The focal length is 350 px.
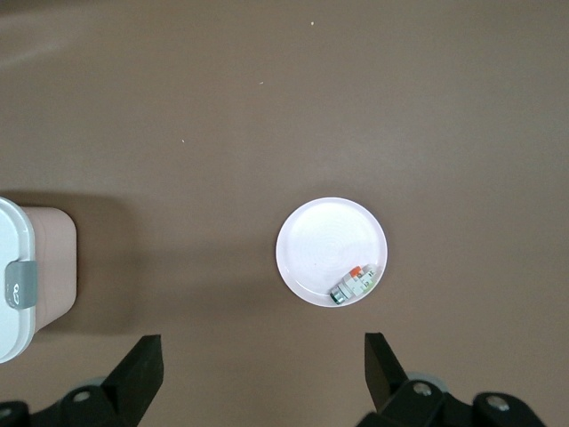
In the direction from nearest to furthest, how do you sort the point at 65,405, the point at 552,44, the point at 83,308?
the point at 65,405
the point at 552,44
the point at 83,308

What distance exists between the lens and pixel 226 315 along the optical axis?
60.8 centimetres

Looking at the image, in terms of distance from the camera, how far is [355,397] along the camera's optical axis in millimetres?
602

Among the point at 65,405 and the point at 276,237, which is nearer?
the point at 65,405

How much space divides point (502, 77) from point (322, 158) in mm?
318

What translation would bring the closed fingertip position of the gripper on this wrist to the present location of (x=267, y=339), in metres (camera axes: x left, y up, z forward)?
(0.023, -0.159, 0.441)

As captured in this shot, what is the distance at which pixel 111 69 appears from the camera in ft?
1.949

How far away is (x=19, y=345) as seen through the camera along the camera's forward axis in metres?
0.474

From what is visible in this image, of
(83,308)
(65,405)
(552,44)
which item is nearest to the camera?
(65,405)

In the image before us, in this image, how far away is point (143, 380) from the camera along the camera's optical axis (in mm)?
129

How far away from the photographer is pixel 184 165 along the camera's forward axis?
596 mm

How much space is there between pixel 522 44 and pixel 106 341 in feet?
2.869

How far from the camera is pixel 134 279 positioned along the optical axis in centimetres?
61.5

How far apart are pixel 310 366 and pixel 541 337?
39.3cm

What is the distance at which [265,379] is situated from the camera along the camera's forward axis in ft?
2.001

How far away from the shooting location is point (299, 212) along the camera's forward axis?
1.897 feet

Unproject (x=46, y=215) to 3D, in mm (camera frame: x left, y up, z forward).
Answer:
(382, -1, 543)

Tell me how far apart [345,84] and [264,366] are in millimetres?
506

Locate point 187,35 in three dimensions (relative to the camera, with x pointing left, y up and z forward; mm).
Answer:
(169, 306, 582)

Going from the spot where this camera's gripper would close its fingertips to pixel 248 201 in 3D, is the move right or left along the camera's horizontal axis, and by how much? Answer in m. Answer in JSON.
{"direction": "left", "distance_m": 0.055}

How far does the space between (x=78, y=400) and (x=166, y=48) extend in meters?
0.609

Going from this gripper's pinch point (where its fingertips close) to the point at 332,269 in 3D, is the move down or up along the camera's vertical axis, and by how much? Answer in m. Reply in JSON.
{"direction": "down", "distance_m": 0.034}

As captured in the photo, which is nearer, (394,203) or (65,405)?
(65,405)

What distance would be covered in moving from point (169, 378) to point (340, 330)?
32.4 centimetres

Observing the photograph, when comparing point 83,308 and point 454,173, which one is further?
point 83,308

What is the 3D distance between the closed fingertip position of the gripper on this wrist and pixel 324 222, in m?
0.429

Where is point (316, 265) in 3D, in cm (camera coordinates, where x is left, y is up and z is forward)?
(-5.0, -8.6, 58.8)
